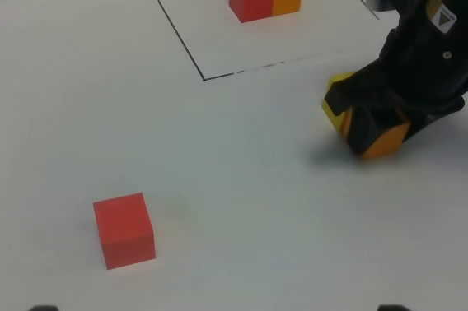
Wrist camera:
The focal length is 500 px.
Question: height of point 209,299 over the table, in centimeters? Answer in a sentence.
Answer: It's 0.0 centimeters up.

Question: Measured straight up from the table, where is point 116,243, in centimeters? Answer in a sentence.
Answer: It's 3.6 centimeters up.

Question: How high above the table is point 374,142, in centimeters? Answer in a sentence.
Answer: It's 2.9 centimeters up.

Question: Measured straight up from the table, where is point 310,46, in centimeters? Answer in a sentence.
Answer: Its height is 0.0 centimeters.

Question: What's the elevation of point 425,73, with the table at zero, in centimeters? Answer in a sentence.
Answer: Its height is 11.8 centimeters.

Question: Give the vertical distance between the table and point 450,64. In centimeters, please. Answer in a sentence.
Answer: It's 13.2 centimeters up.

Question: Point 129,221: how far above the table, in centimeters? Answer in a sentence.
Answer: Its height is 4.0 centimeters.

